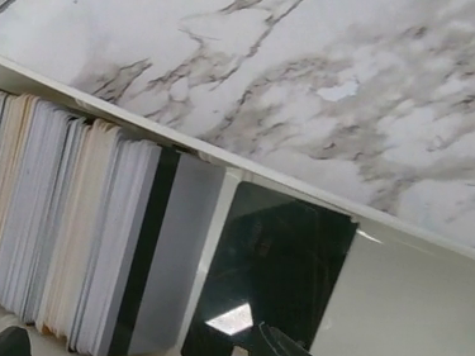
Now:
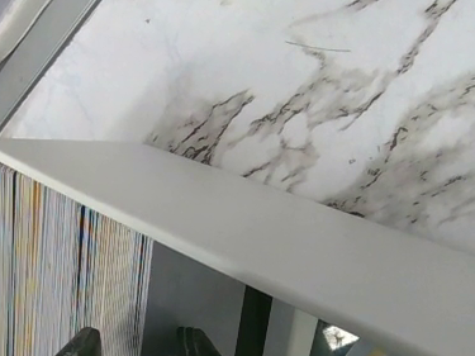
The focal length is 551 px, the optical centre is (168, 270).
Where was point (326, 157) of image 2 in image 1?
[199, 108]
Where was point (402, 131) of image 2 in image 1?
[248, 93]
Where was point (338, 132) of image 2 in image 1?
[208, 92]
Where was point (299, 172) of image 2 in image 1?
[180, 118]
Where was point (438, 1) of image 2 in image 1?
[273, 16]
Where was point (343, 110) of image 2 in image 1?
[212, 78]
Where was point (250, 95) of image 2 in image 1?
[149, 63]
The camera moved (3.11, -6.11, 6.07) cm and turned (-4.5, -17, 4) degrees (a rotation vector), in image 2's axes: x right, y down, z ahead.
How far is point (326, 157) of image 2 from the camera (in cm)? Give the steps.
In image 1: (199, 108)
Lens distortion: small
Corrected for the turn = (199, 108) rotated by (4.5, 17, -4) degrees = (360, 40)
Shift in y = 40 - 157 = -117 px
Pixels from centre = 40 - 270 = -230 px
Depth = (focal length · move down - pixels from centre · move ahead) / shift = (551 · (-6.11) - (-230) · 6.07) / (-117) = (-3366.61 - (-1396.1)) / (-117) = -1970.51 / (-117) = 16.8 cm
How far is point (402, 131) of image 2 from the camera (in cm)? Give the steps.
In image 1: (248, 93)
Lens distortion: small
Corrected for the turn = (248, 93) rotated by (4.5, 17, -4) degrees = (417, 13)
Shift in y = 13 - 131 = -118 px
Pixels from centre = 13 - 270 = -257 px
Depth = (focal length · move down - pixels from centre · move ahead) / shift = (551 · (-6.11) - (-257) · 6.07) / (-118) = (-3366.61 - (-1559.99)) / (-118) = -1806.62 / (-118) = 15.3 cm
